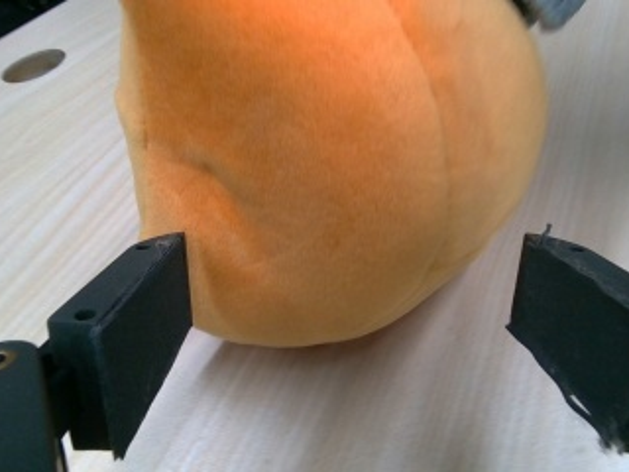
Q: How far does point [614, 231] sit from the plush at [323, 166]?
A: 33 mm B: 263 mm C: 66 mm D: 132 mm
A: D
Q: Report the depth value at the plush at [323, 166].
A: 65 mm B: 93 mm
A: B
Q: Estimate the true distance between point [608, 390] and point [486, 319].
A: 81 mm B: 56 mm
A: A
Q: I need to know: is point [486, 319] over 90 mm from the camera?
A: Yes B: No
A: A
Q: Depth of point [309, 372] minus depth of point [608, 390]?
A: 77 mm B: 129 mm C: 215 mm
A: A
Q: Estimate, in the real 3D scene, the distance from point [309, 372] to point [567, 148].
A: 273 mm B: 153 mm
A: B
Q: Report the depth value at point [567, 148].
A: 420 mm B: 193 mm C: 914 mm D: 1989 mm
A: B
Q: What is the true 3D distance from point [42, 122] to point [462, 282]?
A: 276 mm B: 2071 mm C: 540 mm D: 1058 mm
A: A
